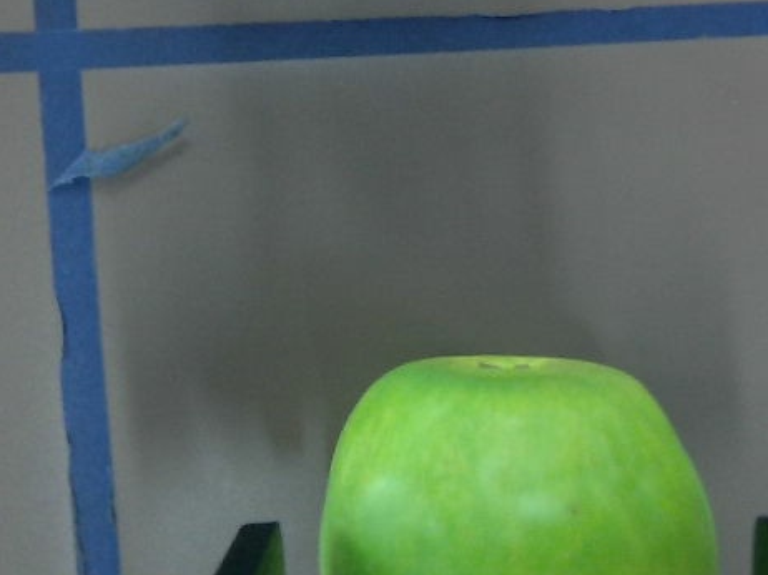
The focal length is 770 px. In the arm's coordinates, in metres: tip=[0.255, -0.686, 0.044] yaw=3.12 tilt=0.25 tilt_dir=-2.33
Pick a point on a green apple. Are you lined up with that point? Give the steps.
Green apple: pixel (517, 511)
Where the gripper would land: (513, 537)
Error right in the picture ≈ -0.003 m
Error up in the picture ≈ 0.010 m
Picture right, in the arm's axes = (cos(yaw), sin(yaw)) = (cos(3.12), sin(3.12)) = (-1.000, 0.022)
Picture up, in the arm's axes = (-sin(yaw), cos(yaw)) = (-0.022, -1.000)
Move = error right × picture right + error up × picture up = -0.003 × (-1.000, 0.022) + 0.010 × (-0.022, -1.000) = (0.003, -0.010) m
Goal = tip + move = (0.255, -0.686) + (0.003, -0.010) = (0.258, -0.696) m
Distance to move = √(0.003² + (-0.010)²) = 0.010 m
Lined up (within 0.02 m)? 0.010 < 0.02, so yes
